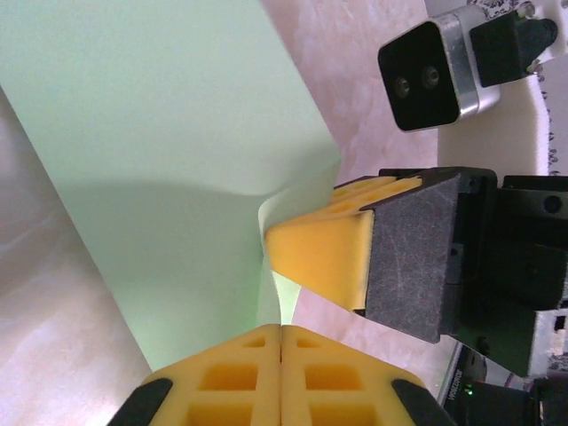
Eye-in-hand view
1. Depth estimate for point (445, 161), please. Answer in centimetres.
16.5cm
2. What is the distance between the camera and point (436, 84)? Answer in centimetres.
13.9cm
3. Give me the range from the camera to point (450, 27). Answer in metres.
0.127m
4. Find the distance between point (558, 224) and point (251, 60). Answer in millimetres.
121mm
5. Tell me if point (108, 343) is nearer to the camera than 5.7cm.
Nope
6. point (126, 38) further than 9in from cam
Nope
